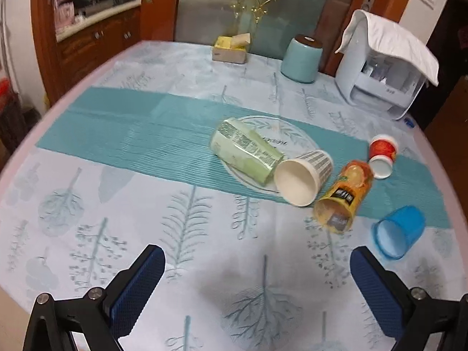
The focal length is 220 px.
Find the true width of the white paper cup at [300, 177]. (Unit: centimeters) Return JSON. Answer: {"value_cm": 6.7}
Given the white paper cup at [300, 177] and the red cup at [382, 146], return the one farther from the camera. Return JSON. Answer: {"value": "red cup"}
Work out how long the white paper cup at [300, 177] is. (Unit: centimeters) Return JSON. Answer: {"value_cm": 9.6}
